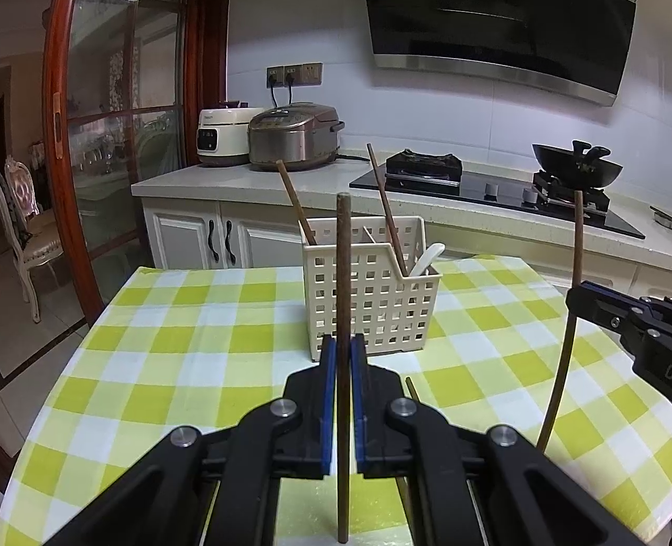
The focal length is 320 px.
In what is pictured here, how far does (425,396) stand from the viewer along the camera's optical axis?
1.050ft

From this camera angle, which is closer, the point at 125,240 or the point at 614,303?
the point at 614,303

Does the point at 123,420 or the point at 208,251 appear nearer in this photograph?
the point at 123,420

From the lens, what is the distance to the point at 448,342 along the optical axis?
399 mm

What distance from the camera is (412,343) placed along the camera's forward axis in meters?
0.380

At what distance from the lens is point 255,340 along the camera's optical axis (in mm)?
402

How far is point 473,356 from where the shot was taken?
0.374m

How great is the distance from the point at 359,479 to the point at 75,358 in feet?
1.305

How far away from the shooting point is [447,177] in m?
0.822

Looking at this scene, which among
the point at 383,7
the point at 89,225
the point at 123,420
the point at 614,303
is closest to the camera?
the point at 614,303

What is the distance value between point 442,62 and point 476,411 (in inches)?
42.10

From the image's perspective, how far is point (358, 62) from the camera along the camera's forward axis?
1.066 metres

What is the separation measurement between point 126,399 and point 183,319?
16.4 cm

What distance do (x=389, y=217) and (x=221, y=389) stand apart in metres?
0.276

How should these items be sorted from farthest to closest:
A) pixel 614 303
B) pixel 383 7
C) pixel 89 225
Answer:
pixel 89 225 > pixel 383 7 > pixel 614 303

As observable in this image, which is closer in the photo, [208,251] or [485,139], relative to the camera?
[208,251]

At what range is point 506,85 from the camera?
914 mm

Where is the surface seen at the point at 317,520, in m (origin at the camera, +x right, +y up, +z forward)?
(-0.016, -0.195, 0.200)

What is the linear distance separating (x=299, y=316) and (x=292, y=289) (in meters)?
0.074

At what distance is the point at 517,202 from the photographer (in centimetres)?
68.1

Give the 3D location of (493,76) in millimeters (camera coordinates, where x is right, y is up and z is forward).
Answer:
(536, 672, 861)

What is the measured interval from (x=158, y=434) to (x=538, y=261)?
74.9 centimetres

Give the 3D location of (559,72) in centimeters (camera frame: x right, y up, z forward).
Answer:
(74.4, 66.9, 72.8)
